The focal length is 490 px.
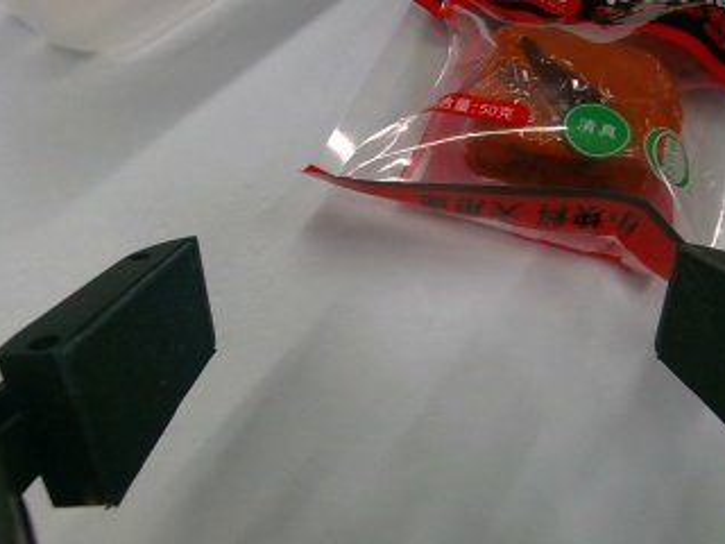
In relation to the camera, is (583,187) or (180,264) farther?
(583,187)

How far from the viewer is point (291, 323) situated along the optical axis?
0.434ft

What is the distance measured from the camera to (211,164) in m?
0.158

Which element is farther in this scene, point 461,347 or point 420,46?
point 420,46

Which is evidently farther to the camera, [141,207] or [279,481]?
[141,207]

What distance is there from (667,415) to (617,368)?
0.016 m

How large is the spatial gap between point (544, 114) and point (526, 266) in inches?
1.61

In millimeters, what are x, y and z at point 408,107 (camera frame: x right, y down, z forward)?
(16, -54, 162)

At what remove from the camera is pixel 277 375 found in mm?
126

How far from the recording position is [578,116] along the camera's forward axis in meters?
0.124

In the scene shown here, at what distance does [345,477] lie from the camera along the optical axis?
0.375 feet

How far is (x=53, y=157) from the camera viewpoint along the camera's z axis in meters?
0.164

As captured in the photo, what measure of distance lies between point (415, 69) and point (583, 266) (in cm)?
8.9

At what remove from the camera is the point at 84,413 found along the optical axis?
0.215ft

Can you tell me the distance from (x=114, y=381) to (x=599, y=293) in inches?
4.53

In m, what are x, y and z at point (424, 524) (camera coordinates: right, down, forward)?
(0.014, 0.056, 0.109)

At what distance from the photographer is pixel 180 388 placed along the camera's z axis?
8.8 cm

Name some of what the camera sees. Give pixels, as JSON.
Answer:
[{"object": "clear red-printed snack packet", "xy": [553, 125]}]
